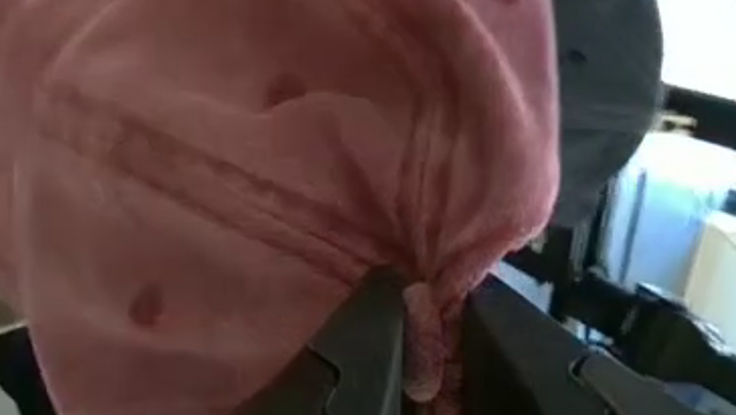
**Tell me if pixel (449, 25) is beyond 3.3 inches from the camera.**
yes

**Tell me if the faded red cap at (237, 152) is beyond 3.2 inches from the camera.**
yes

**Tell me if pixel (732, 231) is beyond 50 inches from the camera.**
yes

**Tell me if pixel (425, 243) is beyond 10 inches from the camera.**
no

**Tell me if pixel (354, 37) is beyond 3 inches from the camera.**
yes

